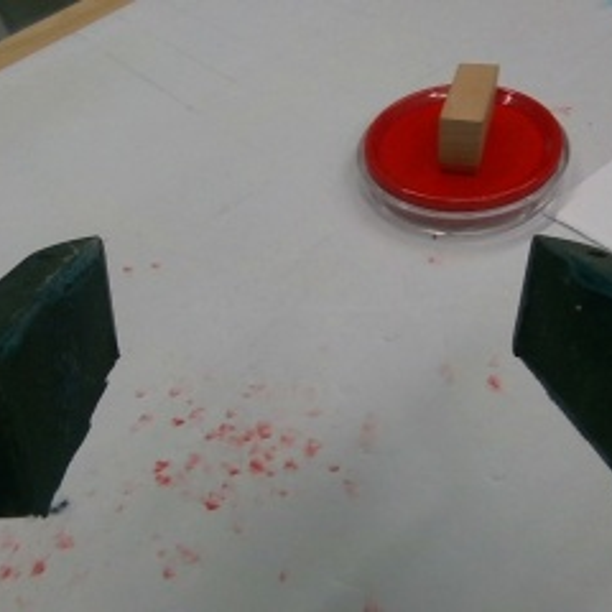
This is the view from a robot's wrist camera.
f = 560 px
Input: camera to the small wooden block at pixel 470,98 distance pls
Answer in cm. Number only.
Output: 19.6
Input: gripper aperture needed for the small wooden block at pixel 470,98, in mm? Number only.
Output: 16
